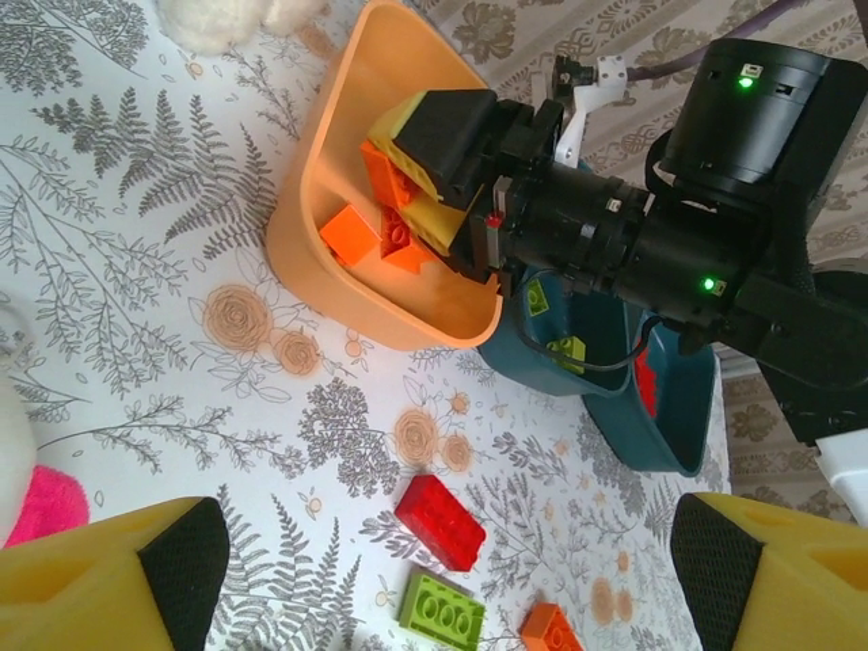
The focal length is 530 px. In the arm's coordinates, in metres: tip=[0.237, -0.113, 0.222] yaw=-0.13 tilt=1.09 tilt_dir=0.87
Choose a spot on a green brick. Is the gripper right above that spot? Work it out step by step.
Green brick: pixel (444, 616)
Spot straight below the gripper: (103, 535)
Gap right in the picture ≈ 0.204 m
Gap up in the picture ≈ -0.048 m
Picture right, in the arm's axes = (cos(yaw), sin(yaw)) = (cos(-0.13), sin(-0.13)) = (0.992, -0.130)
Picture up, in the arm's axes = (-sin(yaw), cos(yaw)) = (0.130, 0.992)
Move = gap right × picture right + gap up × picture up = 0.204 × (0.992, -0.130) + (-0.048) × (0.130, 0.992) = (0.196, -0.074) m
Goal = tip + move = (0.237, -0.113) + (0.196, -0.074) = (0.433, -0.187) m
Length of the move = √(0.196² + (-0.074)²) = 0.210 m
Lined up (within 0.02 m)? 0.210 ≥ 0.02, so no
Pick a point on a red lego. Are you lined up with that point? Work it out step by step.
Red lego: pixel (429, 509)
Spot straight below the gripper: (103, 535)
Gap right in the picture ≈ 0.175 m
Gap up in the picture ≈ 0.017 m
Picture right, in the arm's axes = (cos(yaw), sin(yaw)) = (cos(-0.13), sin(-0.13)) = (0.992, -0.130)
Picture up, in the arm's axes = (-sin(yaw), cos(yaw)) = (0.130, 0.992)
Move = gap right × picture right + gap up × picture up = 0.175 × (0.992, -0.130) + 0.017 × (0.130, 0.992) = (0.176, -0.006) m
Goal = tip + move = (0.237, -0.113) + (0.176, -0.006) = (0.413, -0.119) m
Length of the move = √(0.176² + (-0.006)²) = 0.176 m
Lined up (within 0.02 m)? 0.176 ≥ 0.02, so no
